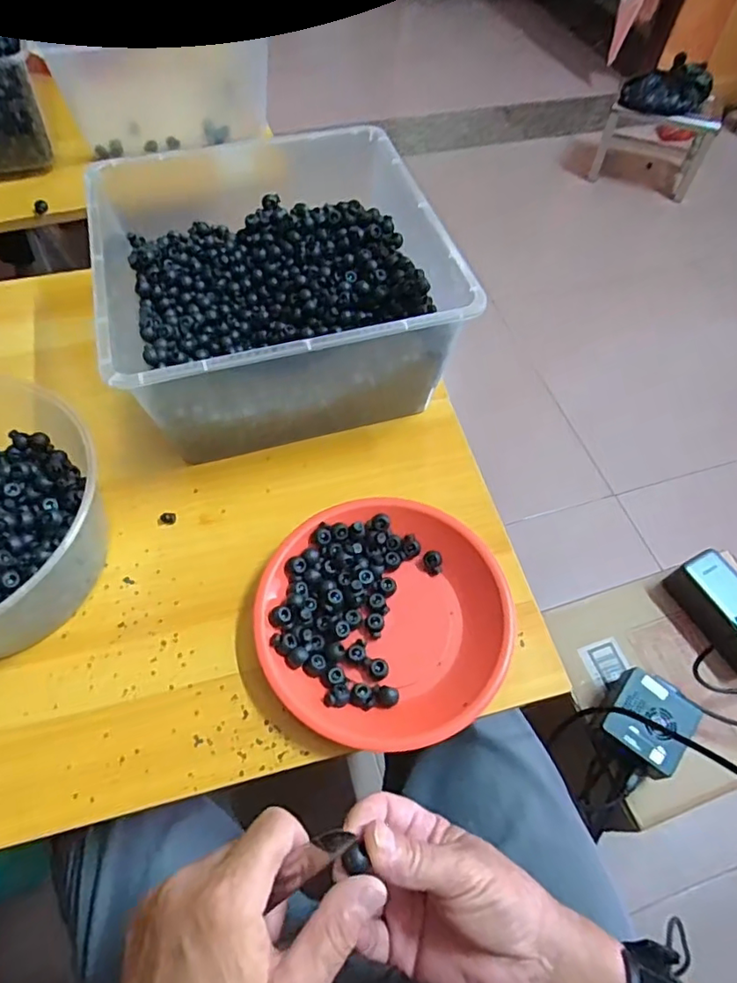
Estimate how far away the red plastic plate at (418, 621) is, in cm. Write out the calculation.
Edges: (252, 628), (517, 628)
Physical span ≈ 21.3 cm
Apparent span = 517 − 252 = 265 px
Focal length ≈ 560 px
Distance from the camera = focal length × physical span / apparent span = 560 × 21.3 / 265 = 45.0 cm
